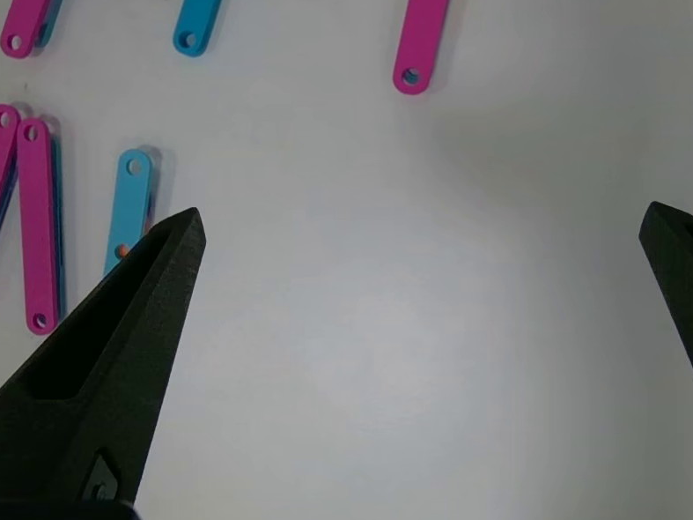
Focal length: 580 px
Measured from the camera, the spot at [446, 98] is three hundred one millimetres away.
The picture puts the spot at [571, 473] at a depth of two hundred ninety-nine millimetres.
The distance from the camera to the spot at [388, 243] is three hundred thirteen millimetres.
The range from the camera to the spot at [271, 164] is three hundred twenty-five millimetres.
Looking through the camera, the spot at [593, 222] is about two hundred eighty-eight millimetres away.
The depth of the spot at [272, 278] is three hundred twenty-nine millimetres.
